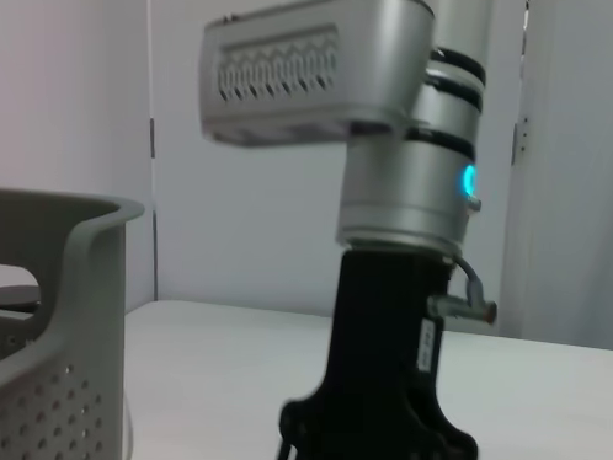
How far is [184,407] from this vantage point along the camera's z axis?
571 millimetres

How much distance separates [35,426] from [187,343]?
45.4 cm

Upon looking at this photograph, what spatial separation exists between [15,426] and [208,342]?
18.50 inches

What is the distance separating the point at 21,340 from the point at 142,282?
1.519 feet

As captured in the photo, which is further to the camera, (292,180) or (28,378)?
(292,180)

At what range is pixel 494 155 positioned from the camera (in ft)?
2.473

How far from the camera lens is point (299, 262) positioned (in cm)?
81.8

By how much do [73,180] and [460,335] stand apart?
40.3 centimetres

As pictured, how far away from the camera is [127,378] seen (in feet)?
2.054

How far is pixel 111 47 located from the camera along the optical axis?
2.451 ft

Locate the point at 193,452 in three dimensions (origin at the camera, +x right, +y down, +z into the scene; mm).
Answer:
(-75, 149, 503)

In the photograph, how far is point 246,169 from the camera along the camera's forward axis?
2.659 ft

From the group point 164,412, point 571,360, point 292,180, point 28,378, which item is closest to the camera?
point 28,378

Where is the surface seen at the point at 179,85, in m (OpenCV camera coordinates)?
(-0.135, -0.153, 0.809)

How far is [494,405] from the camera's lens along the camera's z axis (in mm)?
587

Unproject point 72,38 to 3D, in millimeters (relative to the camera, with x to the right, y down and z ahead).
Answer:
(-208, -170, 687)

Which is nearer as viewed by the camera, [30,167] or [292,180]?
[30,167]

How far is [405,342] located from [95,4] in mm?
574

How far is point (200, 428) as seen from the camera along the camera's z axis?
1.767 feet

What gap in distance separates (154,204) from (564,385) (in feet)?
1.543

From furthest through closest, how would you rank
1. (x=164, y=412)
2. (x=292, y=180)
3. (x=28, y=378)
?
(x=292, y=180)
(x=164, y=412)
(x=28, y=378)

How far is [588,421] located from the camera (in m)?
0.562

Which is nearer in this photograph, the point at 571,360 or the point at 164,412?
the point at 164,412
